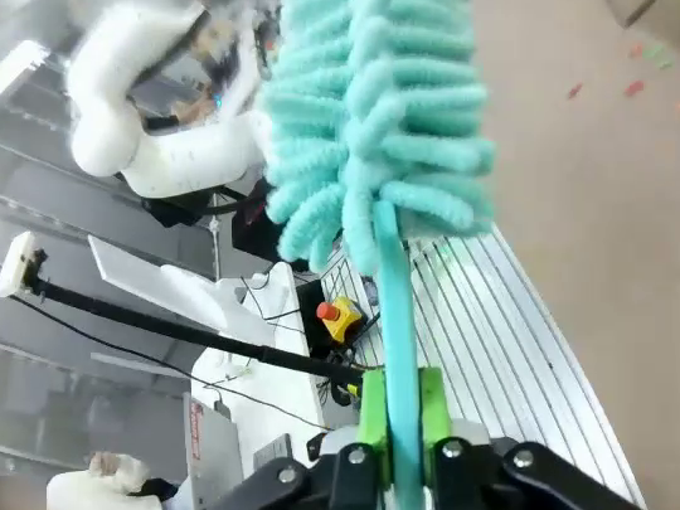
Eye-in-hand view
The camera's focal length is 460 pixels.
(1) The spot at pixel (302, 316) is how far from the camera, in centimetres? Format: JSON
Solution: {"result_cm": 107.2}
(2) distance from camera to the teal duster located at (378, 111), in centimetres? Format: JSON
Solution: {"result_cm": 12.0}
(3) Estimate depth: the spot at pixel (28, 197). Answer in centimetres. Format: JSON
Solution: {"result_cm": 298.2}
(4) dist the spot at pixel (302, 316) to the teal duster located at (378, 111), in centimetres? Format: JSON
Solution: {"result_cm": 97.5}
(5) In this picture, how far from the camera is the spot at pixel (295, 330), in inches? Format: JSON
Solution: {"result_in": 40.1}
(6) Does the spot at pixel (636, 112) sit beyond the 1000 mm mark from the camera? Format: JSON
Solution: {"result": false}
